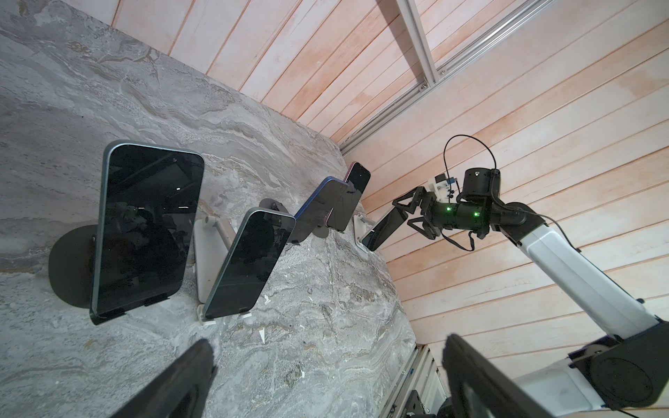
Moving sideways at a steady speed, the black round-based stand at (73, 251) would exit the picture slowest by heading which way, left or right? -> right
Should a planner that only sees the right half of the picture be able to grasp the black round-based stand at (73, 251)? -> no
